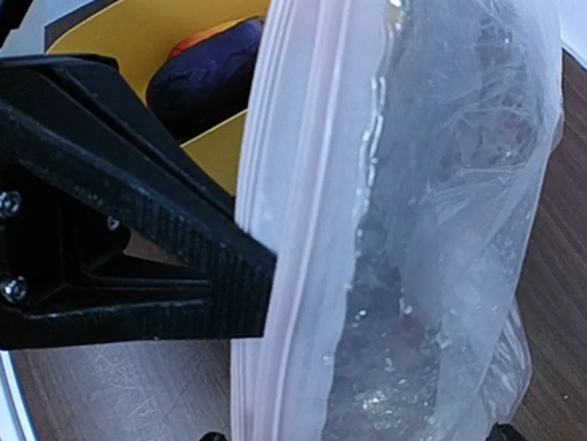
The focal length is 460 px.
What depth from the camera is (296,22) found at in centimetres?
6.9

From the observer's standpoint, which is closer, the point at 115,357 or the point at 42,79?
the point at 42,79

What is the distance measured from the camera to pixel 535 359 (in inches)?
12.56

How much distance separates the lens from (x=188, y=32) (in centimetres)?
46.3

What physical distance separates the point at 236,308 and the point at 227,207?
20 millimetres

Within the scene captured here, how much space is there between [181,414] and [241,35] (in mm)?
313

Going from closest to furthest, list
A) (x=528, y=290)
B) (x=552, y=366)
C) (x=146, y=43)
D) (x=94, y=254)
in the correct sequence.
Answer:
(x=94, y=254) < (x=552, y=366) < (x=528, y=290) < (x=146, y=43)

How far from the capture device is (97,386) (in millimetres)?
346

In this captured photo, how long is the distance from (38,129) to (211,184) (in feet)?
0.121

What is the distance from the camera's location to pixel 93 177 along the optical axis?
0.259ft

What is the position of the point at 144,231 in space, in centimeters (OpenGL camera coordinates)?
(-2.8, -0.2, -8.2)

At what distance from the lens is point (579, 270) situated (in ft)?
1.138

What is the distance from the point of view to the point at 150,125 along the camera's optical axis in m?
0.099

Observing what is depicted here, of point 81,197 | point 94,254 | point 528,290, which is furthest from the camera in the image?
point 528,290

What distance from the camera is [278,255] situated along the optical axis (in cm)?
8.3

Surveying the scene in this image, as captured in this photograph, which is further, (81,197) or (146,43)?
(146,43)

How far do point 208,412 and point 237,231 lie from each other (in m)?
0.293

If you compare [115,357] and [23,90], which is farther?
[115,357]

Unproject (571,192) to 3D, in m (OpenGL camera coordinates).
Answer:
(0.268, 0.027, -0.382)

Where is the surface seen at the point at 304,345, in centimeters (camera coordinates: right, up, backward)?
(0.2, -2.3, -8.3)

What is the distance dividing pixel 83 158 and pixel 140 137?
0.017 m

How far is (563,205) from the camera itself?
1.234ft

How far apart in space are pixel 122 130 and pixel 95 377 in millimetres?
327
